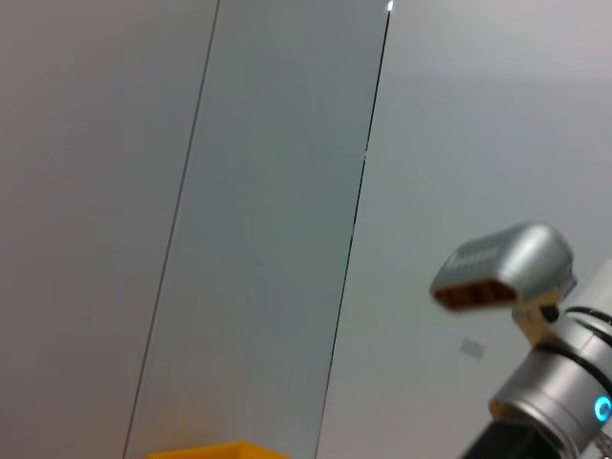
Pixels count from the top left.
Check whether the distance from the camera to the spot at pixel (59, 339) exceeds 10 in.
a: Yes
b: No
a

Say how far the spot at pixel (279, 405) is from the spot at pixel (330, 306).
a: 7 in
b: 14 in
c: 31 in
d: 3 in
a

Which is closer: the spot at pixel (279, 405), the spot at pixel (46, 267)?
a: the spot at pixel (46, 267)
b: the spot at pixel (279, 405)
a

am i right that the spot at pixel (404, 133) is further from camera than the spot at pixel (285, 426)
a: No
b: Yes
b

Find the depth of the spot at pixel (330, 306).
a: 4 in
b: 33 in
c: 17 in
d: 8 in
b

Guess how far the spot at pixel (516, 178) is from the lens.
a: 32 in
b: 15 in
a

